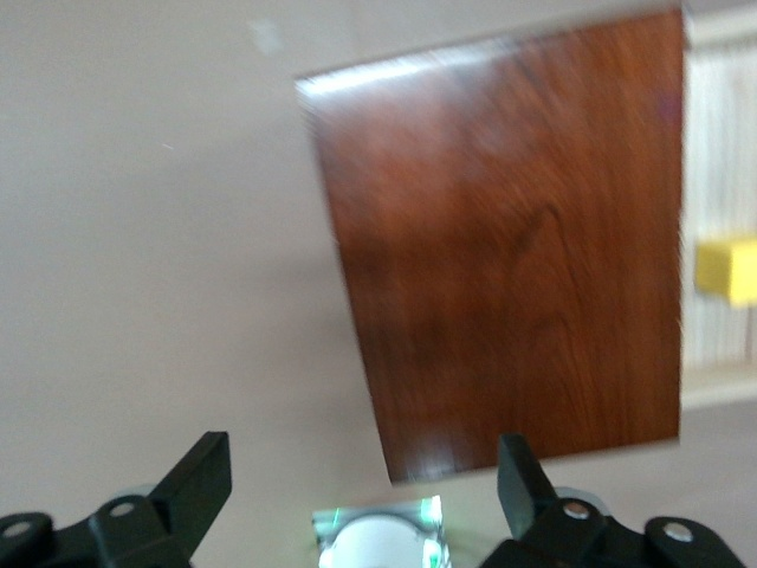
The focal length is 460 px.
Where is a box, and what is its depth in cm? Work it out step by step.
Location: (510, 259)
Edge pixels: (489, 42), (564, 456)
Span in pixels = √((564 − 489)² + (456 − 42)²) = 421 px
Actual span ≈ 33.6 cm
Depth = focal length × actual span / span in pixels = 460 × 33.6 / 421 = 36.7 cm
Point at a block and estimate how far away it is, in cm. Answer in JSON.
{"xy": [729, 271], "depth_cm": 41.6}
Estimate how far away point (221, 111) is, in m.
0.510
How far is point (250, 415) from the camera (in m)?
0.633
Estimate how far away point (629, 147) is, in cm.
31.8
